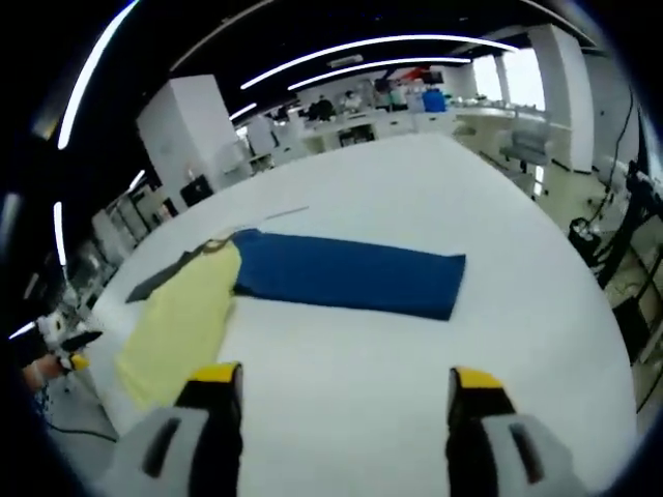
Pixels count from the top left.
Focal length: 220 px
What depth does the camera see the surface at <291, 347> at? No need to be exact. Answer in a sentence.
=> The surface at <291, 347> sits 8 in from the camera.
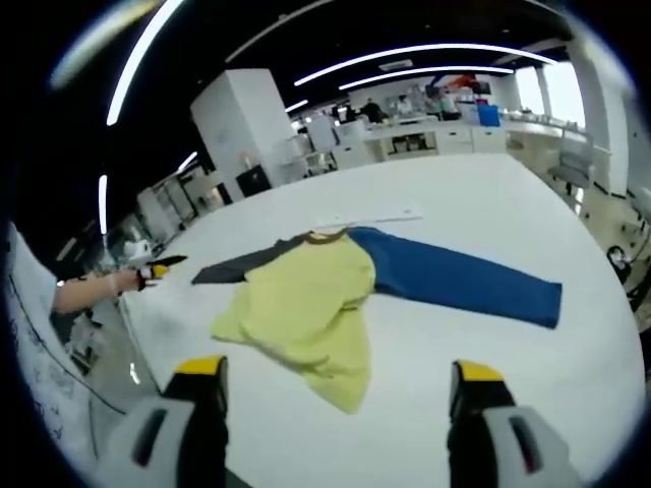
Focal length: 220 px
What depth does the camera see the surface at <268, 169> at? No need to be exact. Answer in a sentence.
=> The surface at <268, 169> sits 102 in from the camera.
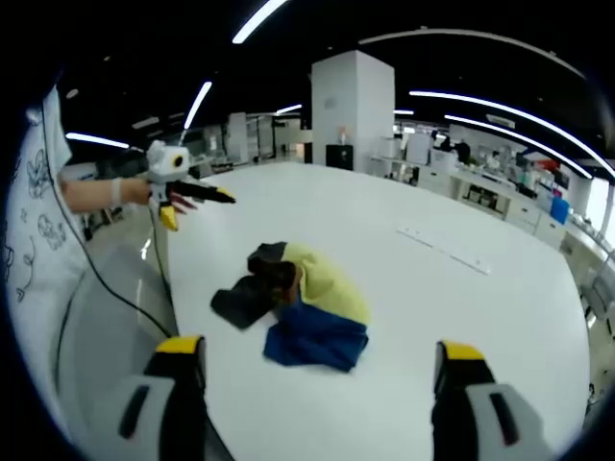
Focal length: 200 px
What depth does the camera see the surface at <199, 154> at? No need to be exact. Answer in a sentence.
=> The surface at <199, 154> sits 190 in from the camera.
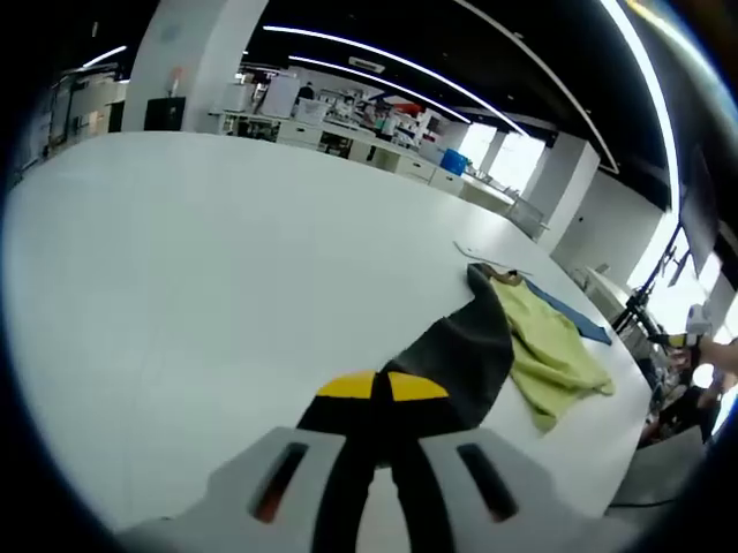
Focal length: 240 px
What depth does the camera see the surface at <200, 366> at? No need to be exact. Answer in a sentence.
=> The surface at <200, 366> sits 5 in from the camera.
